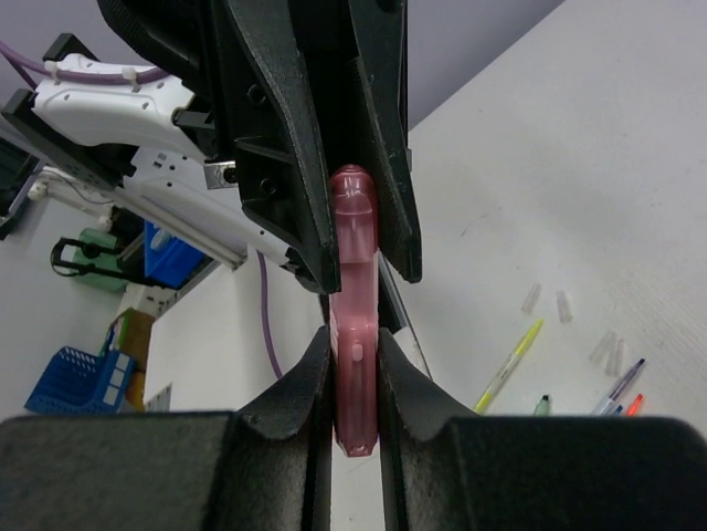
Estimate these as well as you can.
more distant of the surface at (264, 332) / the surface at (418, 404): surface at (264, 332)
the surface at (665, 142) distance from lens (cm): 45.1
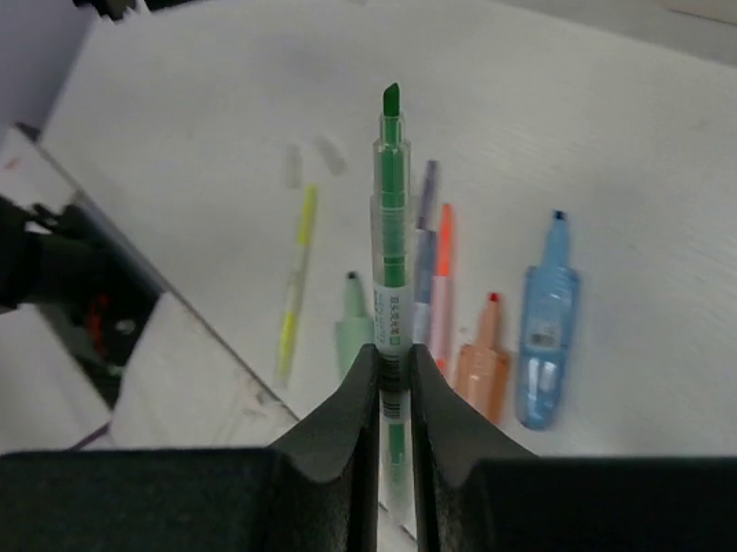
more distant of the surface at (272, 495) / the surface at (90, 157): surface at (90, 157)
the surface at (125, 441) distance from lens (cm): 45.8
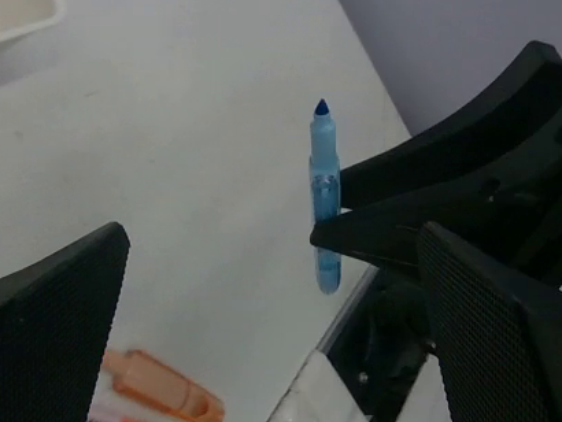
more distant of the surface at (496, 319) / the surface at (118, 210): surface at (118, 210)
the surface at (429, 178) distance from lens (cm): 24.2
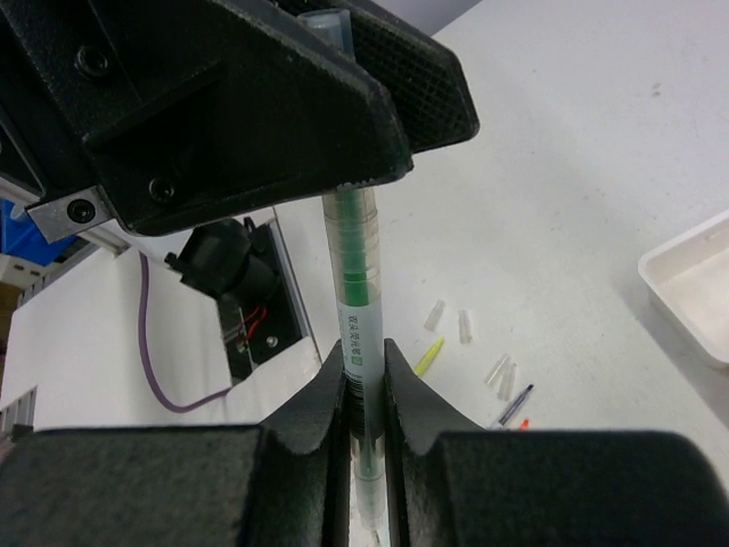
the surface at (624, 150) distance from lens (cm): 45.3
